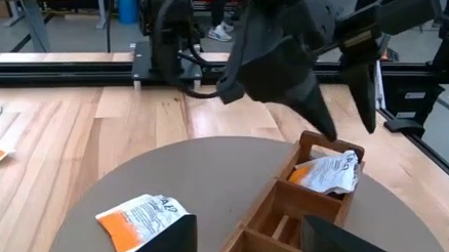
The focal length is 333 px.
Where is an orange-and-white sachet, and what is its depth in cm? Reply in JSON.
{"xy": [142, 216], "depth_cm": 33.3}
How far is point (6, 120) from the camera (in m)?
0.483
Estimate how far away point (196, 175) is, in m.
0.402
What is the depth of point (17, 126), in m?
0.472
